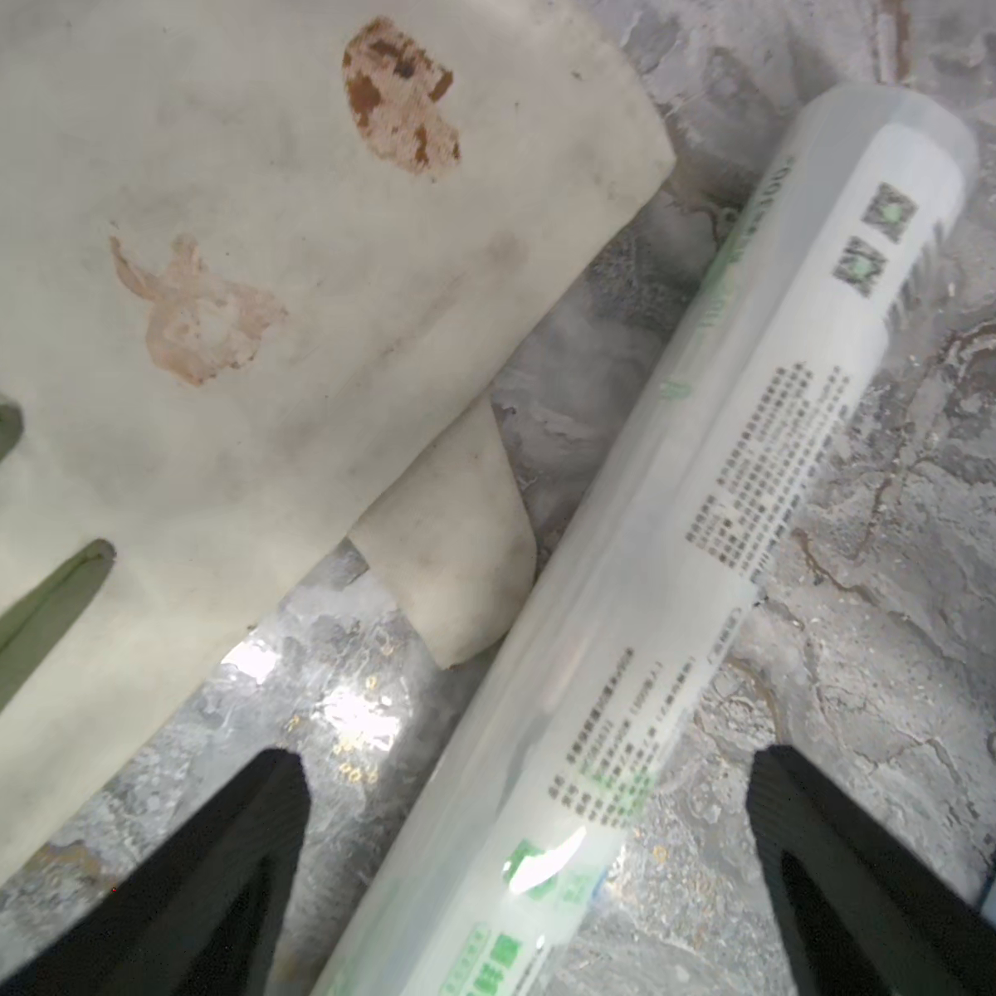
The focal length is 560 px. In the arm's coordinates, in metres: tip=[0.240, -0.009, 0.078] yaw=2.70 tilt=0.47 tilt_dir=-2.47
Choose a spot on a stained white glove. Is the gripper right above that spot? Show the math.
Stained white glove: pixel (133, 345)
Going straight down, the gripper lands at: (497, 693)
Gap right in the picture ≈ -0.083 m
Gap up in the picture ≈ 0.077 m
Picture right, in the arm's axes = (cos(yaw), sin(yaw)) = (cos(2.70), sin(2.70)) = (-0.904, 0.427)
Picture up, in the arm's axes = (-sin(yaw), cos(yaw)) = (-0.427, -0.904)
Move = gap right × picture right + gap up × picture up = -0.083 × (-0.904, 0.427) + 0.077 × (-0.427, -0.904) = (0.042, -0.105) m
Target = tip + move = (0.240, -0.009) + (0.042, -0.105) = (0.282, -0.114) m
Length of the move = √(0.042² + (-0.105)²) = 0.113 m
Lined up (within 0.02 m)? 0.113 ≥ 0.02, so no
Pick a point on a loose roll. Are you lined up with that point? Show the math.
Loose roll: pixel (737, 449)
Going straight down, the gripper lands at: (497, 693)
Gap right in the picture ≈ 0.052 m
Gap up in the picture ≈ 0.053 m
Picture right, in the arm's axes = (cos(yaw), sin(yaw)) = (cos(2.70), sin(2.70)) = (-0.904, 0.427)
Picture up, in the arm's axes = (-sin(yaw), cos(yaw)) = (-0.427, -0.904)
Move = gap right × picture right + gap up × picture up = 0.052 × (-0.904, 0.427) + 0.053 × (-0.427, -0.904) = (-0.070, -0.026) m
Target = tip + move = (0.240, -0.009) + (-0.070, -0.026) = (0.170, -0.035) m
Length of the move = √((-0.070)² + (-0.026)²) = 0.075 m
Lined up (within 0.02 m)? 0.075 ≥ 0.02, so no
